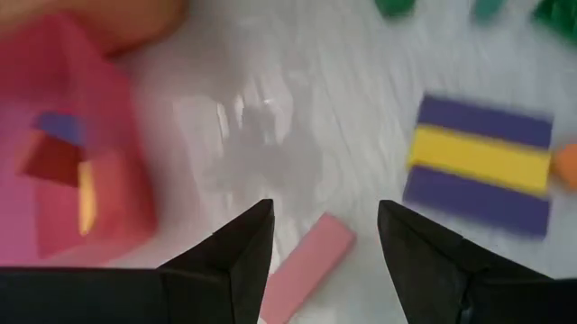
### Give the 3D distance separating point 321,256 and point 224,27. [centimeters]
It comes to 21.6 cm.

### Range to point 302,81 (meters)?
Depth: 0.233 m.

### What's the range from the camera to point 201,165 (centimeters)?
22.9 cm or so.

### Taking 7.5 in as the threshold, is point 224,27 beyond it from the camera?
yes

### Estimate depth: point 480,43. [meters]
I'd say 0.212 m.

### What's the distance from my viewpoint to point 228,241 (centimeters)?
The depth is 7.3 cm.

